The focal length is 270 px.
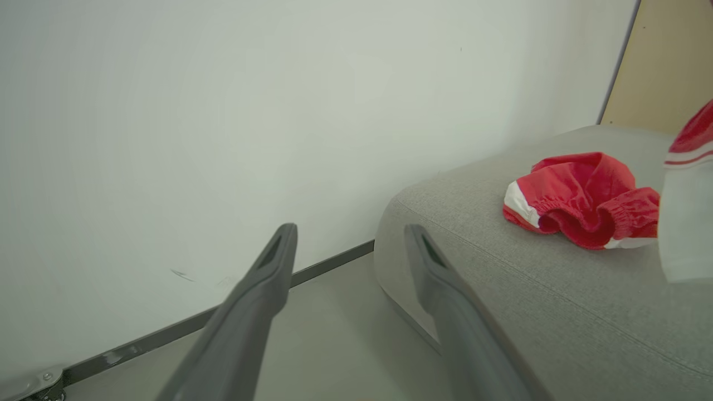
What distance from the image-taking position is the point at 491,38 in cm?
87.6

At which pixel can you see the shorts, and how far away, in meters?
(580, 195), 0.368 meters

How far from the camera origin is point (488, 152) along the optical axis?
43.64 inches

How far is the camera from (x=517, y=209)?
0.405 m

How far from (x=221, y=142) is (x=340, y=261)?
51.1 cm

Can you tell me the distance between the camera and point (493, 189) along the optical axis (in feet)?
1.719

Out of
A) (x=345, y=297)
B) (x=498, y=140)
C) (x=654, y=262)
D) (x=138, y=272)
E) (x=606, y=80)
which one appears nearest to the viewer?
(x=654, y=262)

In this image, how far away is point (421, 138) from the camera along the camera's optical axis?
2.897 ft

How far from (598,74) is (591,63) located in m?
0.147

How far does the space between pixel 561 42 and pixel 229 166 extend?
1365 millimetres

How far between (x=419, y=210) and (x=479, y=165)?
0.237 meters

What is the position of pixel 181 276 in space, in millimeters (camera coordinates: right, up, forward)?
(-415, -195, 636)

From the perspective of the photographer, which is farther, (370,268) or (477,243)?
(370,268)

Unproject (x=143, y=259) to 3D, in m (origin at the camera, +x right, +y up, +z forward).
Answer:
(-0.462, -0.142, 0.578)

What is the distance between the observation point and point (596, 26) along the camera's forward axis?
1.202 metres

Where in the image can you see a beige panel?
[662,67]

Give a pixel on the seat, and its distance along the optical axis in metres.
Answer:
(528,289), 0.358 metres

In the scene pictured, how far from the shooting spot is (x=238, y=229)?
671 millimetres

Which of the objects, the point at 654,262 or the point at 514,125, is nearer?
the point at 654,262

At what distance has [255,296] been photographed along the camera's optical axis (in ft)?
0.251
